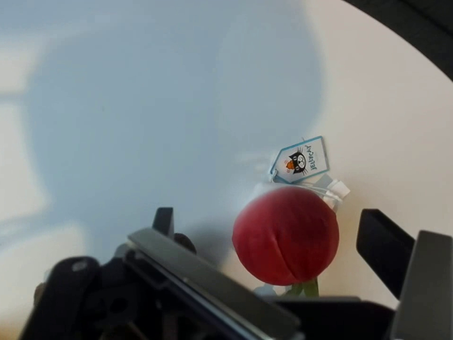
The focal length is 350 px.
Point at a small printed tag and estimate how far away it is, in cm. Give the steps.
Location: (302, 162)
Edge pixels: (270, 172), (326, 153)
Size in pixels = √((326 - 270)² + (172 - 153)²) = 59 px
Actual size ≈ 4.9 cm
Depth = focal length · actual size / size in pixels = 350 · 4.9 / 59 = 29.1 cm
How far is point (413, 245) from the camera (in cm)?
12.4
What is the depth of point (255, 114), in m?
0.280
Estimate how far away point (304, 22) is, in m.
0.265
